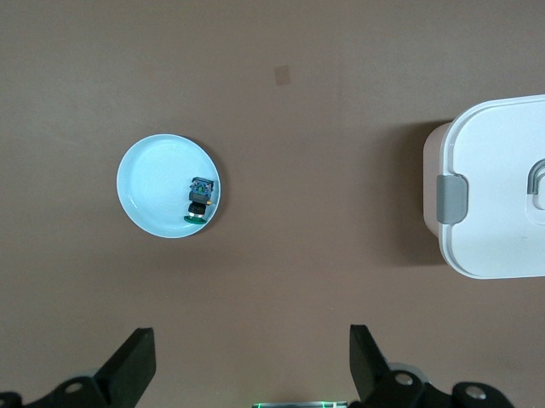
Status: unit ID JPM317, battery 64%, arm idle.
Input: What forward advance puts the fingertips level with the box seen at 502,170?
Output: around 0.250 m
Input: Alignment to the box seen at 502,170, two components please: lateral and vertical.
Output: 0.292 m to the right, 0.087 m up
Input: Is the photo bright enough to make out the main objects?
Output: Yes, the scene is lit well enough to see the main objects clearly.
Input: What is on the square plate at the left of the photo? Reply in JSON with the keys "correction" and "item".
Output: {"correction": "the plate is round, not square", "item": "a small dark object with a green end"}
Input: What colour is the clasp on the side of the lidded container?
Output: Grey
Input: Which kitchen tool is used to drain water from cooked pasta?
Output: A colander
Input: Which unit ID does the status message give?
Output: JPM317
